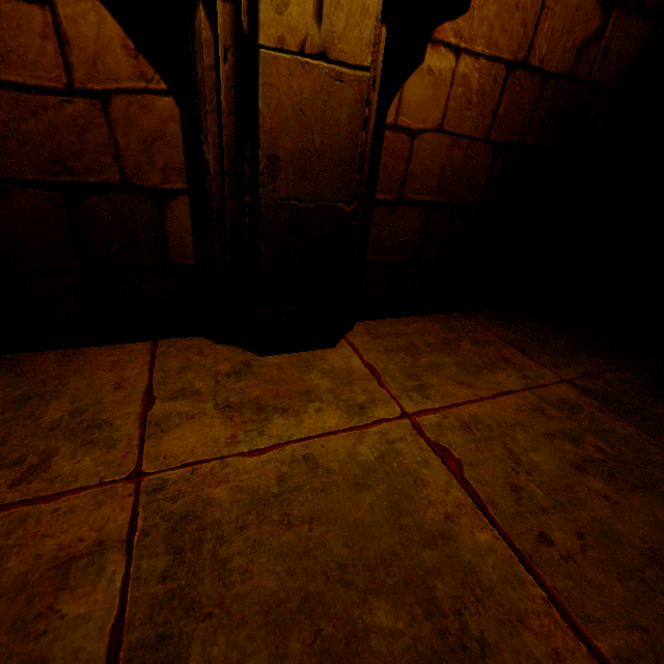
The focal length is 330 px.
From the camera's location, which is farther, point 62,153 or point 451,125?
point 451,125

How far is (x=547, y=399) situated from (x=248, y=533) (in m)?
1.60

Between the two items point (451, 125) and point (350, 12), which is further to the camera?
point (451, 125)

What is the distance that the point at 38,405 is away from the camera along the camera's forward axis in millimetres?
1373

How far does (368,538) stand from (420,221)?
5.89 feet

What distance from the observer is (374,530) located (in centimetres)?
105

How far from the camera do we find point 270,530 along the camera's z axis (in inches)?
40.3

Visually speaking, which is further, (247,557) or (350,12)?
(350,12)

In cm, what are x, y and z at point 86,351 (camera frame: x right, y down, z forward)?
(-128, 10, 173)

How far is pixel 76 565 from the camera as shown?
2.93ft

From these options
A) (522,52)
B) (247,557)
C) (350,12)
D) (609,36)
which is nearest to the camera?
(247,557)

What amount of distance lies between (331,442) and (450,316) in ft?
5.33

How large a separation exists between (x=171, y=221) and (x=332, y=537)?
153 centimetres

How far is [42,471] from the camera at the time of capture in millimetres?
1118

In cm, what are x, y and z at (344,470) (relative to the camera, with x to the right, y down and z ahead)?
(5, 52, 124)

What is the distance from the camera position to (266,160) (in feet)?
4.51

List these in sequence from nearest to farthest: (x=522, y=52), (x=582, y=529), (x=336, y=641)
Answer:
(x=336, y=641) → (x=582, y=529) → (x=522, y=52)

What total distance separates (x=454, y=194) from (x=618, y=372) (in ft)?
4.97

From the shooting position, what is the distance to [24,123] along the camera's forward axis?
4.19 feet

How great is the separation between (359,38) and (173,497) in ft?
5.92

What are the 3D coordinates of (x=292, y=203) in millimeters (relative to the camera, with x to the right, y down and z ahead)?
(-180, -579, 1500)

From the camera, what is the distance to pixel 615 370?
2092 millimetres

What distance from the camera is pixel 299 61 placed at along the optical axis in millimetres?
1256
